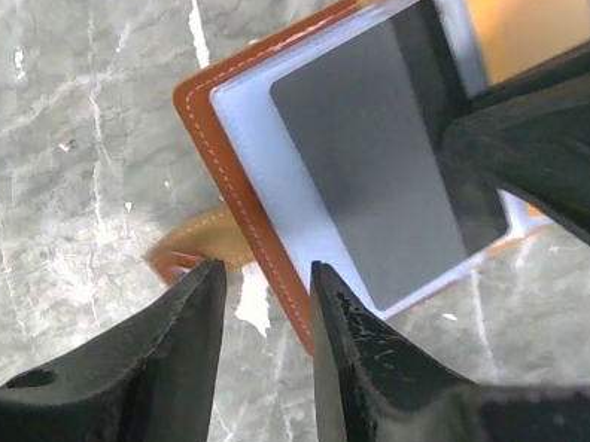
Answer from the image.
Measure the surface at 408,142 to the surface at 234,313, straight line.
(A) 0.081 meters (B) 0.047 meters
(A) 0.081 meters
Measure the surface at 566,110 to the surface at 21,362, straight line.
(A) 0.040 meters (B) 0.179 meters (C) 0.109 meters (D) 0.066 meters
(B) 0.179 meters
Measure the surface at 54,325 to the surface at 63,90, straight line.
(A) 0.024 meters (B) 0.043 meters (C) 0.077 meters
(C) 0.077 meters
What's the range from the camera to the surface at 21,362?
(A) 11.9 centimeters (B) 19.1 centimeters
(B) 19.1 centimeters
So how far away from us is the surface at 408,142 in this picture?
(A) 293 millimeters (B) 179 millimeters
(B) 179 millimeters
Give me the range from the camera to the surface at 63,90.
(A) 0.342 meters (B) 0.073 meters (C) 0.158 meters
(C) 0.158 meters
